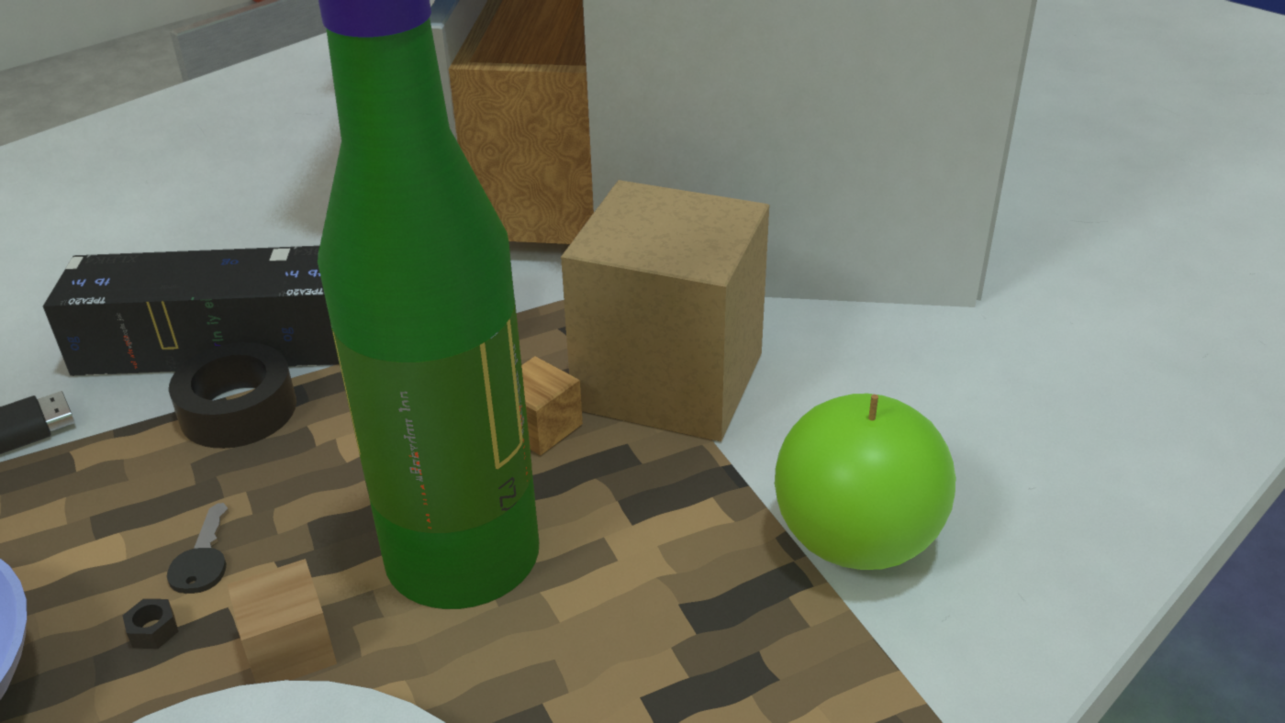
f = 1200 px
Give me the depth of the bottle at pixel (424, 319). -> ~36 centimetres
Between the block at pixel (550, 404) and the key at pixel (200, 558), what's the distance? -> ~15 centimetres
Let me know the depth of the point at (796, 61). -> ~52 centimetres
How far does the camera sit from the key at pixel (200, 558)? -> ~46 centimetres
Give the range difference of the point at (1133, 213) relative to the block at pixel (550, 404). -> ~16 centimetres
